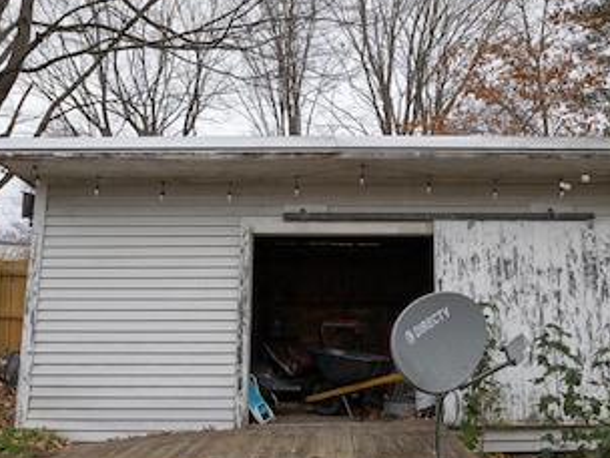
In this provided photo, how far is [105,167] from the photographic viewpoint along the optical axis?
6.21 m

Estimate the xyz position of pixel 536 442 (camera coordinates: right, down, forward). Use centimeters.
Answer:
(229, 210, 591)

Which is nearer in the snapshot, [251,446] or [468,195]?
[251,446]

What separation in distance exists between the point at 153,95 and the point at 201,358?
461 inches

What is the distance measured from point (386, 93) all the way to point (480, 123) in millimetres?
2483

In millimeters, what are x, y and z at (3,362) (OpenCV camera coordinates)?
(-3687, 1644, 7766)

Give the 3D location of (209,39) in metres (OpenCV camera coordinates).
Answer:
(-1.21, -2.45, 8.10)

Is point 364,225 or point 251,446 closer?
point 251,446

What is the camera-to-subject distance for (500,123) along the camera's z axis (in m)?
14.9

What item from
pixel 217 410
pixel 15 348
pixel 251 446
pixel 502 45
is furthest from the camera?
pixel 502 45

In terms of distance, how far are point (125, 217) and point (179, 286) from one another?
0.93 metres

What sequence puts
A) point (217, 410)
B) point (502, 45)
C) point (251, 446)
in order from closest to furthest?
1. point (251, 446)
2. point (217, 410)
3. point (502, 45)

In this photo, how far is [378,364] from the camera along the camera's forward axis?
7.59 m

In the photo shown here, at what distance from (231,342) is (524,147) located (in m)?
3.44

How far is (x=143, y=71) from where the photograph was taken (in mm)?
16360

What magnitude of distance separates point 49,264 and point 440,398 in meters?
4.47

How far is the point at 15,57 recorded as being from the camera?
7.44 m

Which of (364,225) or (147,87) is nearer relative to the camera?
(364,225)

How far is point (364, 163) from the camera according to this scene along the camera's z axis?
19.8 feet

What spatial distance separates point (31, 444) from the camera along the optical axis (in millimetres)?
5855

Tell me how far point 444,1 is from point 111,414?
40.8 ft

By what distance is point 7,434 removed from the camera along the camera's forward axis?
5.97 m

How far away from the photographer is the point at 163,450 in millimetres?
5078
